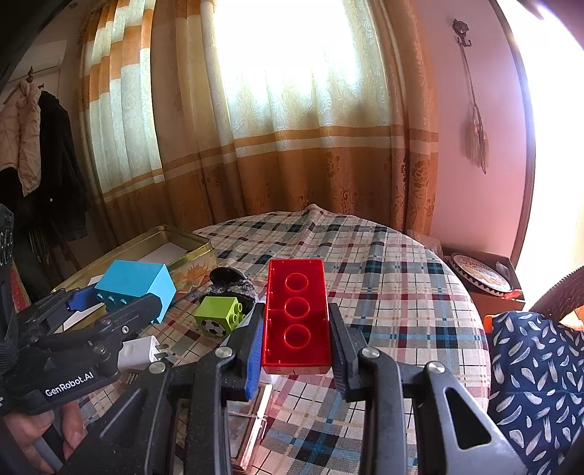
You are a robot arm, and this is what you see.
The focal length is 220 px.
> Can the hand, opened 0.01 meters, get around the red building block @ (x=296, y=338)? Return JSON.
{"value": false}
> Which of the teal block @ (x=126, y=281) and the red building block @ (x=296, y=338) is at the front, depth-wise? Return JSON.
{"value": "red building block"}
